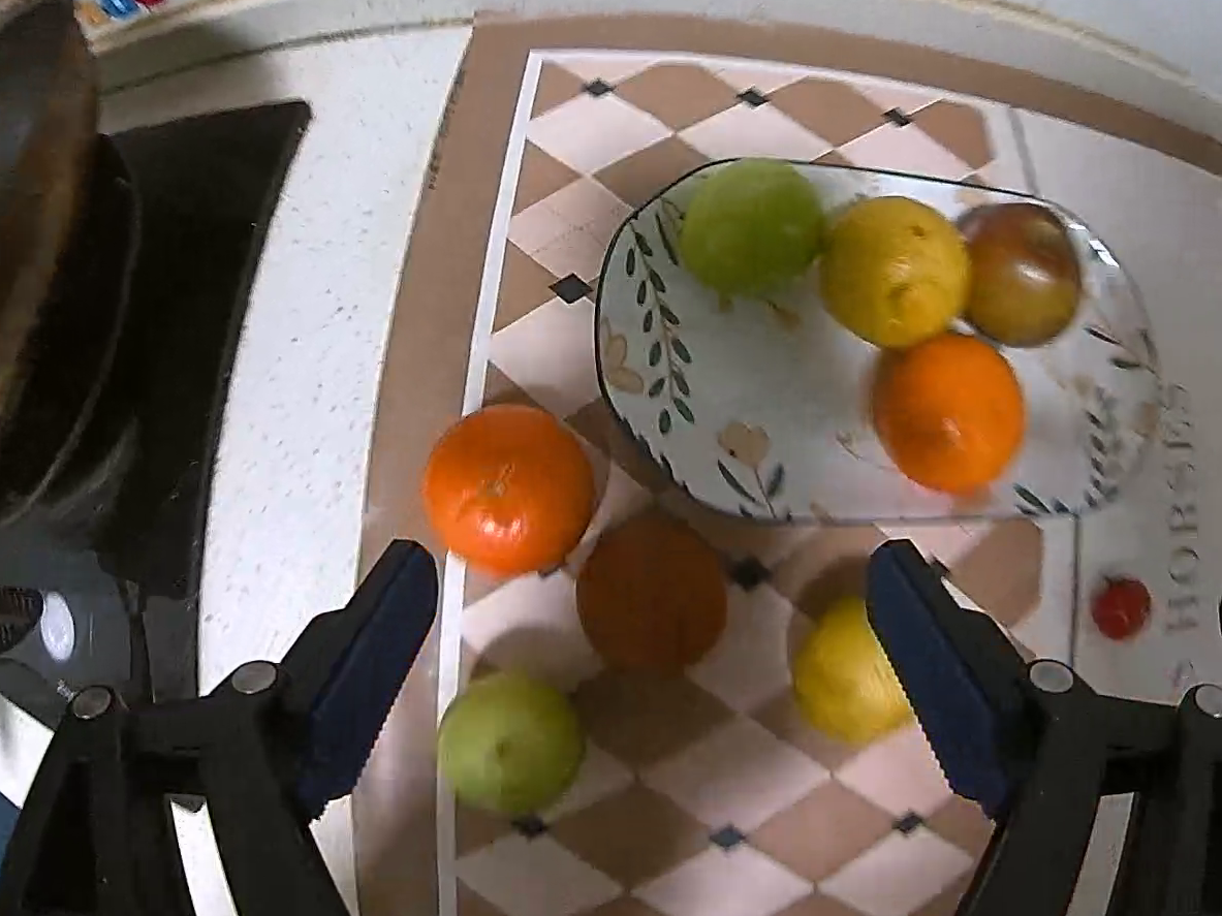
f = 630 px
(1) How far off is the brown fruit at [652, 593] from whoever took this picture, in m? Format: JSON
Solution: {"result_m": 0.196}
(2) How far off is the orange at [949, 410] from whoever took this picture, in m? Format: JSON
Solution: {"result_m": 0.208}
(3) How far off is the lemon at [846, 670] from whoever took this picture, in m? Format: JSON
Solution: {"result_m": 0.191}
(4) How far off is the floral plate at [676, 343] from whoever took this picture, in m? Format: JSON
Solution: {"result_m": 0.262}
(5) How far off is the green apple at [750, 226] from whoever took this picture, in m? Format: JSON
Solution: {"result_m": 0.229}
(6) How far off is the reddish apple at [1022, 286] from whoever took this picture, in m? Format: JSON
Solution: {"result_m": 0.221}
